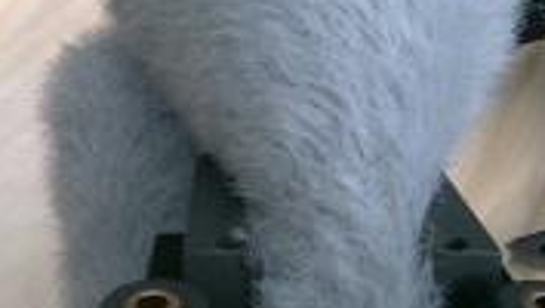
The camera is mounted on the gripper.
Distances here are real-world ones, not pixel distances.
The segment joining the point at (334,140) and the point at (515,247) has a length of 16 cm.
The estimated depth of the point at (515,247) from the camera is 22 cm.
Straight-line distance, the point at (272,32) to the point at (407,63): 2 cm.
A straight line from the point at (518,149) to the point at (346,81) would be 20 cm long.
